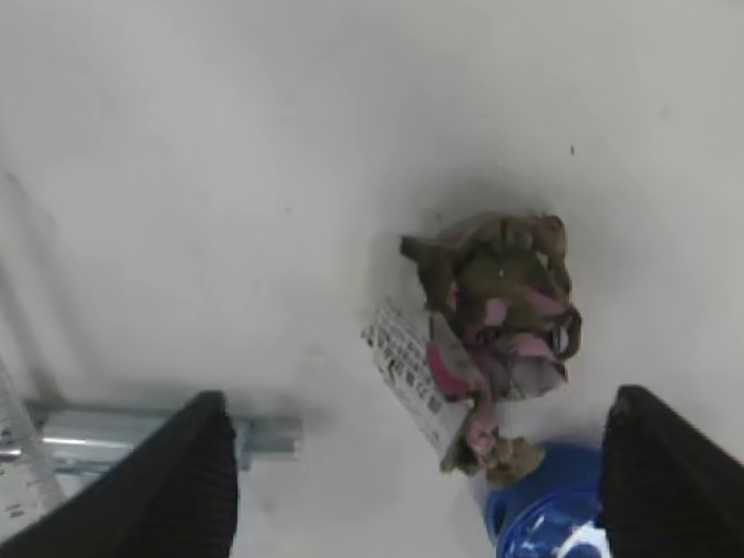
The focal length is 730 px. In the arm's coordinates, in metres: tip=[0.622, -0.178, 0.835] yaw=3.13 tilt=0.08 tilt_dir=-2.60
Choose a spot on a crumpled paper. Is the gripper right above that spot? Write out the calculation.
Crumpled paper: at (496, 324)
Where the gripper would land: (405, 344)
Offset right in the picture ~ 0.018 m
Offset up in the picture ~ 0.004 m
Picture right, in the arm's axes = (cos(yaw), sin(yaw)) = (cos(3.13), sin(3.13)) = (-1.000, 0.012)
Picture up, in the arm's axes = (-sin(yaw), cos(yaw)) = (-0.012, -1.000)
Move = offset right * picture right + offset up * picture up = 0.018 * (-1.000, 0.012) + 0.004 * (-0.012, -1.000) = (-0.018, -0.004) m
Target = tip + move = (0.622, -0.178) + (-0.018, -0.004) = (0.604, -0.182) m
Length of the move = sqrt((-0.018)**2 + (-0.004)**2) = 0.018 m
Lined up (within 0.02 m)? 0.018 < 0.02, so yes
